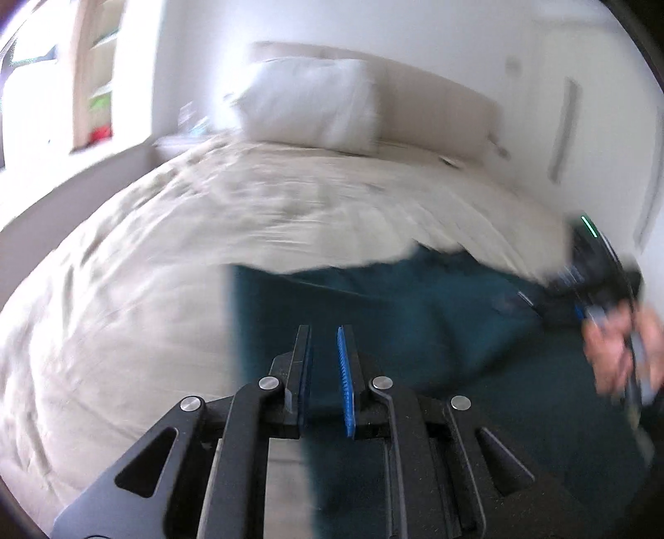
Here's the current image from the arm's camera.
(1) Measure how far the beige headboard seen at column 436, row 104 and the cream bed cover seen at column 166, row 249 are from each other.
Solution: 1870 millimeters.
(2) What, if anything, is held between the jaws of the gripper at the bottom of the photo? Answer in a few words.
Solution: Nothing, the jaws are empty
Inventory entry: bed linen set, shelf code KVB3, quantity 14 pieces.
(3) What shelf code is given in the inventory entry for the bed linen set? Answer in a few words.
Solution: KVB3
(4) nearer the camera? point column 365, row 222 or the white pillow seen at column 307, row 104
Solution: Point column 365, row 222.
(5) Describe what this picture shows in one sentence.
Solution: A black two-jaw gripper points toward a dark teal garment lying on a bed with a cream cover, while a hand holding another black device is visible on the right.
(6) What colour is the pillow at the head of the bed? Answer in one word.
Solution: White
(7) Estimate the distance between the camera and the dark teal garment seen at column 415, row 315.
Solution: 265 millimeters.
